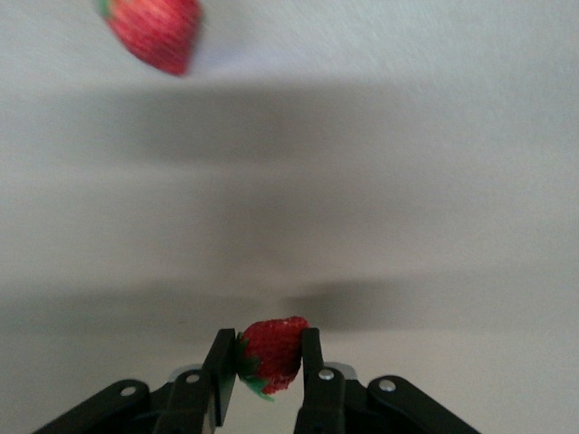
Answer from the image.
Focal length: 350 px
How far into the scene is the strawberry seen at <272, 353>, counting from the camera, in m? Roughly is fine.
0.14

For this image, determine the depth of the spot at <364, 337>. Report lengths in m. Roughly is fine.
0.19

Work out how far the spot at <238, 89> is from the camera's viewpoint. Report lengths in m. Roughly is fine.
0.14

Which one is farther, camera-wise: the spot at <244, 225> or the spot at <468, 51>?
spot at <244, 225>

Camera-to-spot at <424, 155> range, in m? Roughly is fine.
0.15

